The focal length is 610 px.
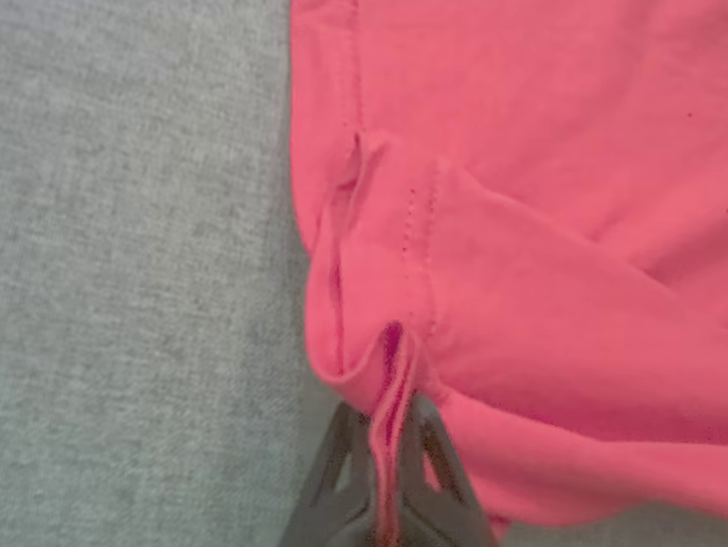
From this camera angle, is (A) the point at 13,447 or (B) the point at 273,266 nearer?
(A) the point at 13,447

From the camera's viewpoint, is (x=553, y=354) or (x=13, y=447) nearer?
(x=13, y=447)

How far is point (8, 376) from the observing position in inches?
4.01

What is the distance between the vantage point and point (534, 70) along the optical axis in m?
0.180

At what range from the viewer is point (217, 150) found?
13.1 centimetres

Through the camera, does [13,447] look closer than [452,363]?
Yes

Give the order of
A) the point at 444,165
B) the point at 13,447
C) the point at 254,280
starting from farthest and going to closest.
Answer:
the point at 444,165 > the point at 254,280 > the point at 13,447

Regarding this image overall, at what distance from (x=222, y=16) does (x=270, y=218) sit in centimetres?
4.9

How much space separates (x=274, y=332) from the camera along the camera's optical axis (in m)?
0.122

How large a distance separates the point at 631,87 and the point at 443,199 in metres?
0.095

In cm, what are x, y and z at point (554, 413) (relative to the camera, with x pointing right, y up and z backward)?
(4.4, -3.2, -13.6)

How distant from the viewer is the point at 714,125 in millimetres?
207

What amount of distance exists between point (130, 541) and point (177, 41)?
102 mm

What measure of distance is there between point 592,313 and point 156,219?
0.101 meters

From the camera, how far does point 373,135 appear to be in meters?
0.139

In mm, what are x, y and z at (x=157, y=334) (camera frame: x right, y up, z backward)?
(-38, -11, -113)

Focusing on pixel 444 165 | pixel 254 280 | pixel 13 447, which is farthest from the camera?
pixel 444 165

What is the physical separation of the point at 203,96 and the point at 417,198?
5.0 centimetres

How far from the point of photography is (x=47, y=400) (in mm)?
103

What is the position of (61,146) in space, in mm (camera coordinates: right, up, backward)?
(-56, 23, -119)

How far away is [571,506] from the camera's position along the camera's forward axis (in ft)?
0.415

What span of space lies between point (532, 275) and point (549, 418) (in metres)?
0.033

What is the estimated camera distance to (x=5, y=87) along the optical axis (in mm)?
119
